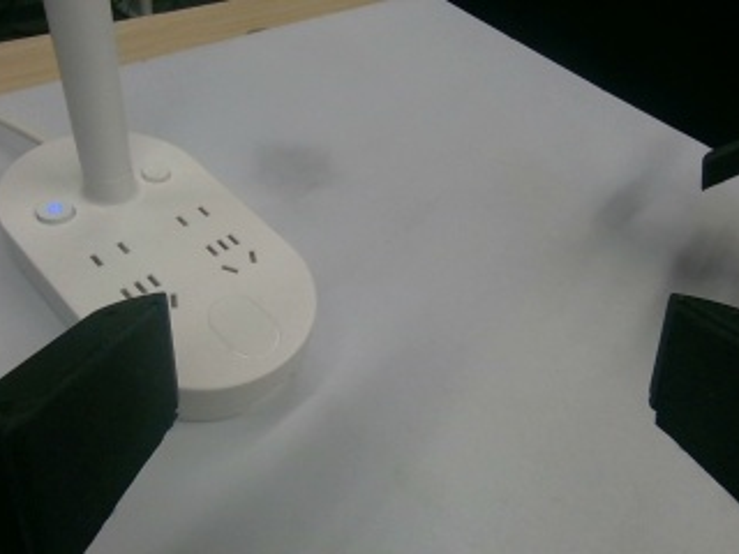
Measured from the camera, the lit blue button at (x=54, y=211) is 23.0 cm away.
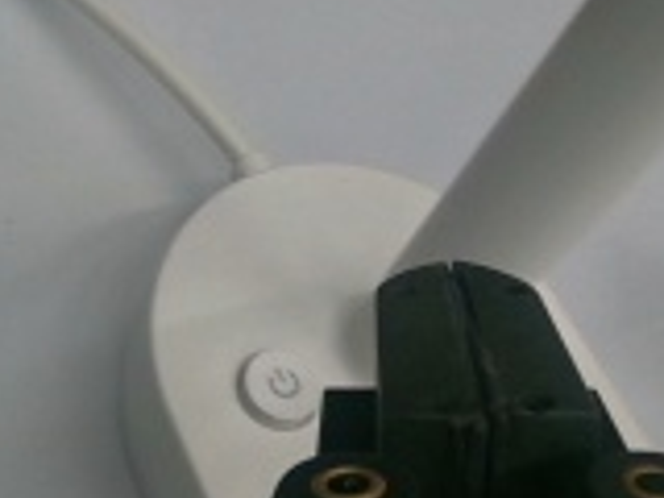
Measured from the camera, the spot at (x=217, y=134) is 22.1 cm away.
